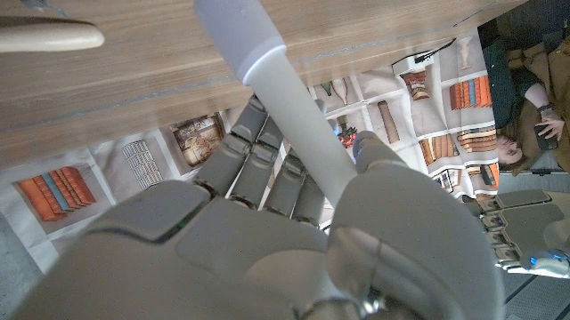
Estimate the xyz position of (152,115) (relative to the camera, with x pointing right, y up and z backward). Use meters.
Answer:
(-0.306, 0.108, -0.446)

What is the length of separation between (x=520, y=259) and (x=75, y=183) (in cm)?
90.3

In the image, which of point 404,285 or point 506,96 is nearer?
point 404,285

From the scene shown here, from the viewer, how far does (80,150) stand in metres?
0.53

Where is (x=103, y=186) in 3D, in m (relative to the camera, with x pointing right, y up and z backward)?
(-0.520, -0.050, -0.557)

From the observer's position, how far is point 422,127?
84.6 centimetres

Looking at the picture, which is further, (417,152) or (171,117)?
(417,152)

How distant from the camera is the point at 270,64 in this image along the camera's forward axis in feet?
0.34

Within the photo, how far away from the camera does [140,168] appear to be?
57.9 cm

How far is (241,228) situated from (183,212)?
0.066ft

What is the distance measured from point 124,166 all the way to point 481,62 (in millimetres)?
1357

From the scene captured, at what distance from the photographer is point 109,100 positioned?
0.31m

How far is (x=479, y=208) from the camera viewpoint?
27.3 cm

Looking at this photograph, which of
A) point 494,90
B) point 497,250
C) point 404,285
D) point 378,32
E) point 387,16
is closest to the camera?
point 404,285

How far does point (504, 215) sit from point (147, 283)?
0.38 metres

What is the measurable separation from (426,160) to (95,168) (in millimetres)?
1168

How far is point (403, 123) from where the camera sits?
82.3 cm

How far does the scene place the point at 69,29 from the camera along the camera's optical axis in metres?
0.15

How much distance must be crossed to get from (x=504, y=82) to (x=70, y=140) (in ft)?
6.69

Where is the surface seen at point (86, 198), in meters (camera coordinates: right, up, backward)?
(-0.558, -0.081, -0.548)

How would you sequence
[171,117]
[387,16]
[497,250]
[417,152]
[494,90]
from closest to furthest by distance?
1. [497,250]
2. [387,16]
3. [171,117]
4. [417,152]
5. [494,90]

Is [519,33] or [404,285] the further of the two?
[519,33]

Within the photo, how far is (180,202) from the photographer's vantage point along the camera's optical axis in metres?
0.07
